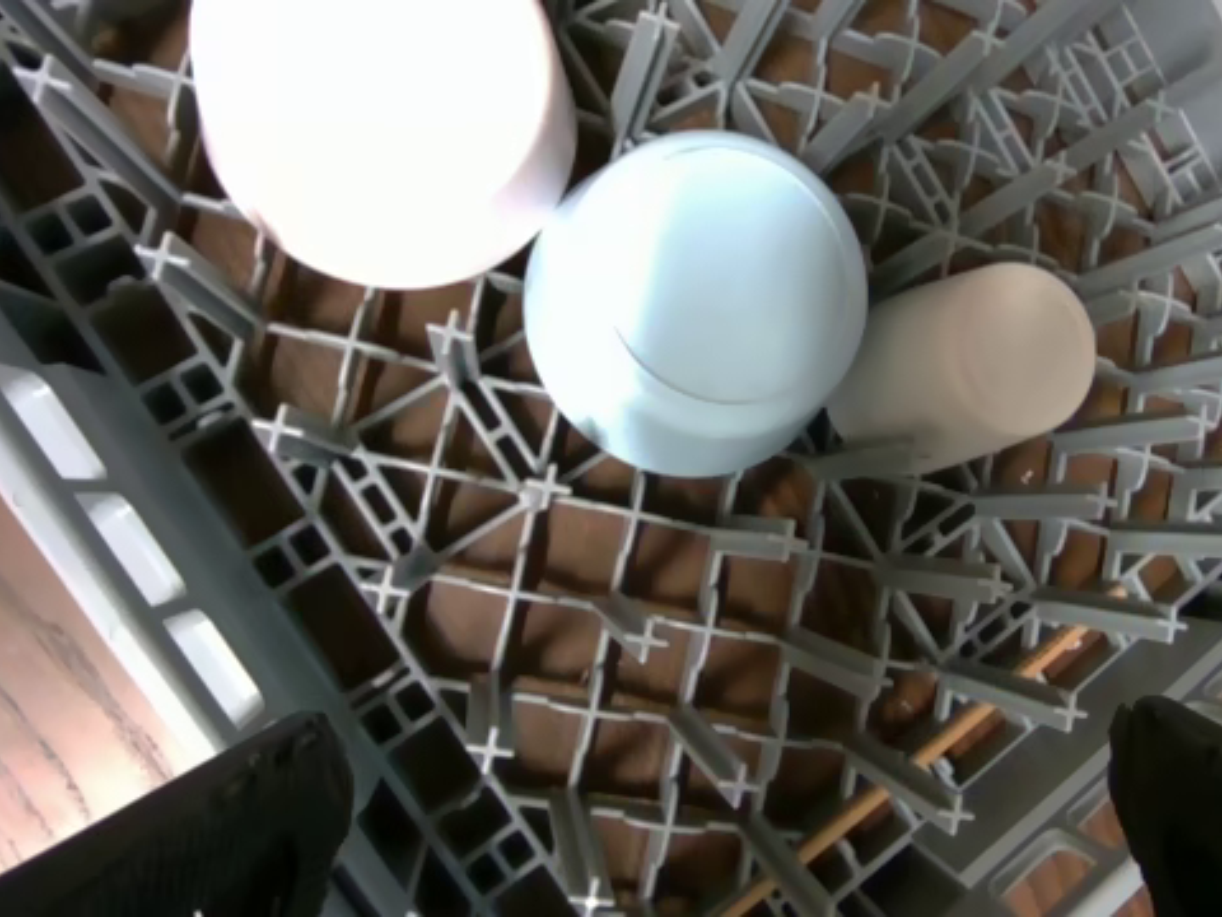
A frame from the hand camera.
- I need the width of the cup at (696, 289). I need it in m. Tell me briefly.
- About 0.102 m.
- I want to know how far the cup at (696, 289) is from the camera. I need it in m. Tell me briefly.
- 0.252 m, roughly.
